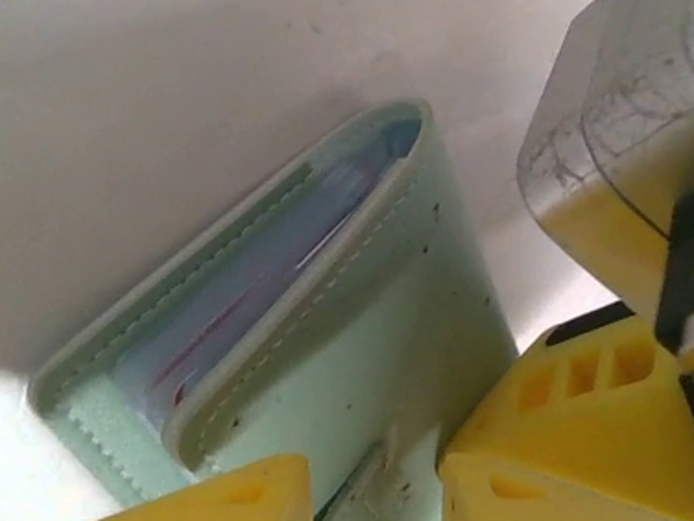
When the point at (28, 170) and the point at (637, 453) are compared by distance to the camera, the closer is the point at (28, 170).
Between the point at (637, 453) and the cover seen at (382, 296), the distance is 5.3 cm.
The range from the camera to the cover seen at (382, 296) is 12.2 cm.
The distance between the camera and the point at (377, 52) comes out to 13.1 cm.
